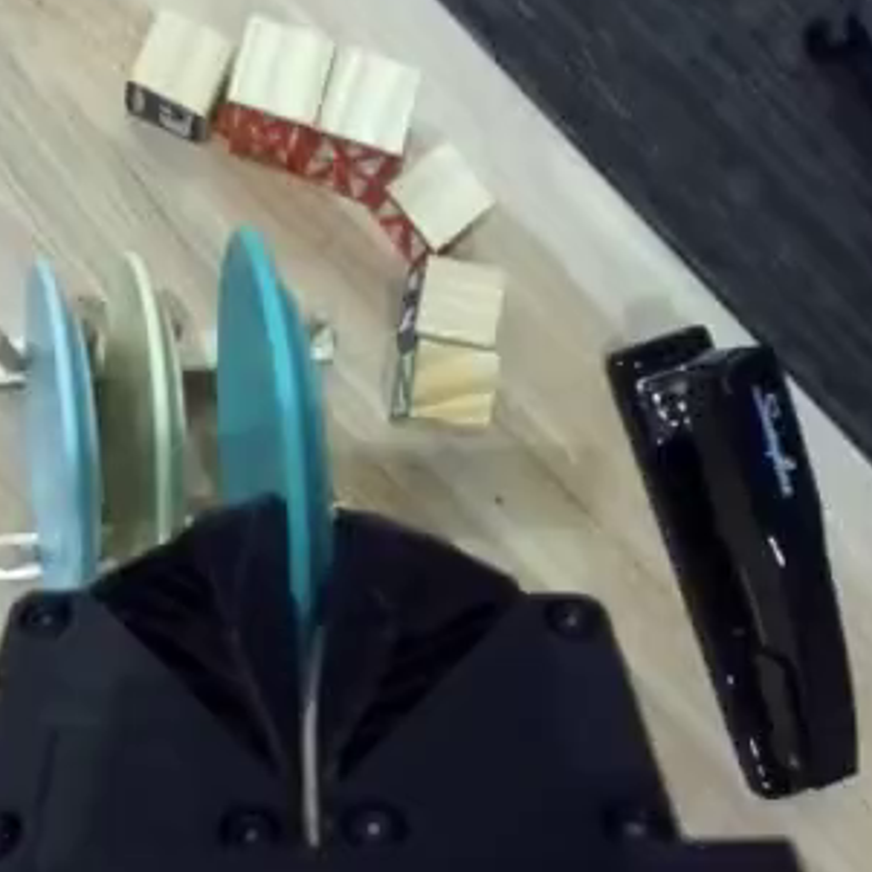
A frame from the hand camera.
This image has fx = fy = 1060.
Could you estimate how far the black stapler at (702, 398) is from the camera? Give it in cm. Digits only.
37.4

